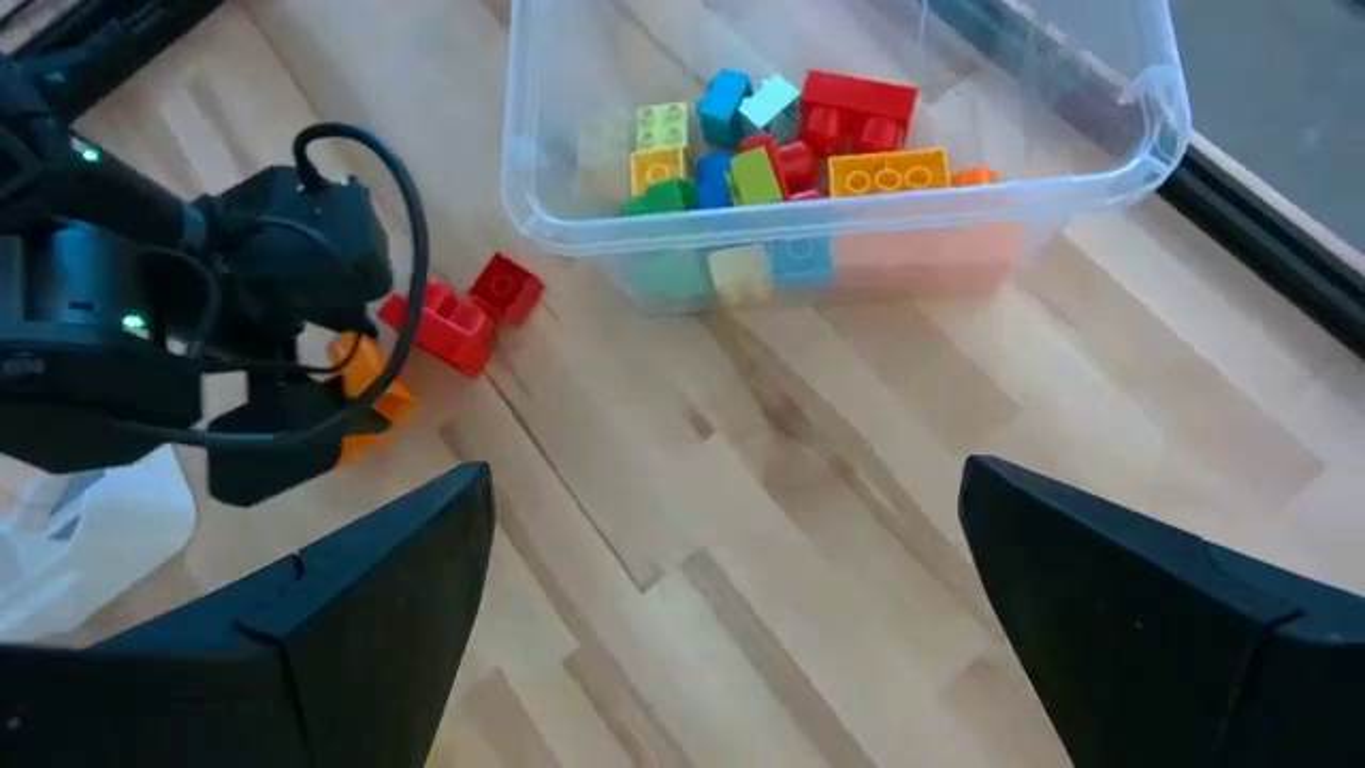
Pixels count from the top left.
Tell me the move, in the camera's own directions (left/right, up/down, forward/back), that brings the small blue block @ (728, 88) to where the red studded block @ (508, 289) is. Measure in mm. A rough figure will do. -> 130 millimeters to the left, 115 millimeters down, 12 millimeters forward
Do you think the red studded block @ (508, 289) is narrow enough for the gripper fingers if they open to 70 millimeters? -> yes
